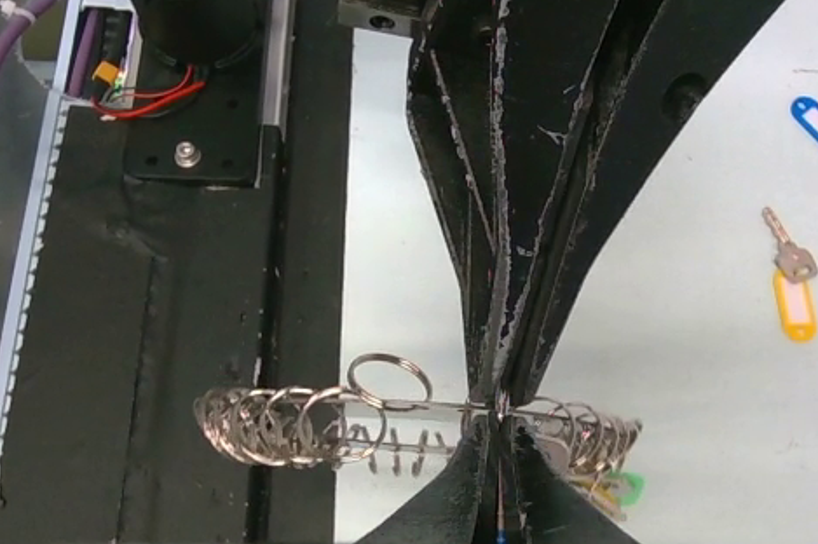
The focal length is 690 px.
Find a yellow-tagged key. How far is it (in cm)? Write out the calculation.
Position in the image: (796, 299)
Edges: (791, 283), (803, 340)
Size in the image = sqrt((803 - 791)^2 + (340 - 283)^2) = 58 px
Real size ≈ 3.6 cm
Depth = focal length * real size / size in the image = 690 * 3.6 / 58 = 42.8 cm
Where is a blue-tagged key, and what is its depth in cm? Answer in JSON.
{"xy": [815, 119], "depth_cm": 46.0}
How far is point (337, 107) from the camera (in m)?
0.418
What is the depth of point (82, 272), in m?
0.360
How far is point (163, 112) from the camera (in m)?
0.387
